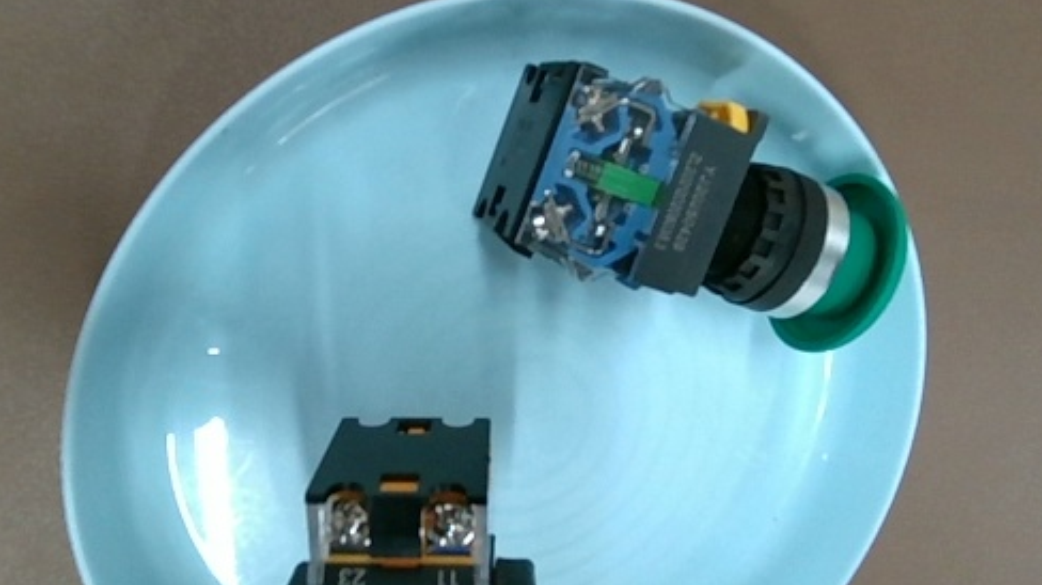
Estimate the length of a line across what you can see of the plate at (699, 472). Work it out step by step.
Actual size ≈ 17.4 cm
Edges: (82, 336), (923, 339)
Size in the image = √((923 - 82)² + (339 - 336)²) = 841 px
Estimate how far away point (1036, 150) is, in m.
0.205
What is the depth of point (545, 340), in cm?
18.3
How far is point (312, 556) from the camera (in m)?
0.127
